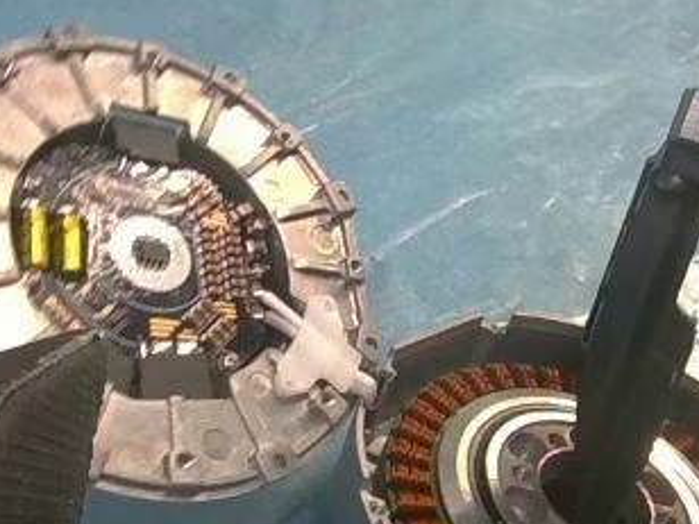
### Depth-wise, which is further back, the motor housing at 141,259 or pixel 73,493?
The motor housing at 141,259

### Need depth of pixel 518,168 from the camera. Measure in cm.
32.0 centimetres

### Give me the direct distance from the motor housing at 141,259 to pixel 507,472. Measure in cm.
7.6 centimetres

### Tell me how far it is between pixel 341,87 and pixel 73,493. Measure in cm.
26.4 centimetres

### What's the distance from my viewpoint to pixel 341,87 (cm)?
33.9 centimetres

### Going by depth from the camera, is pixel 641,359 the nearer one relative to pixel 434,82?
Yes

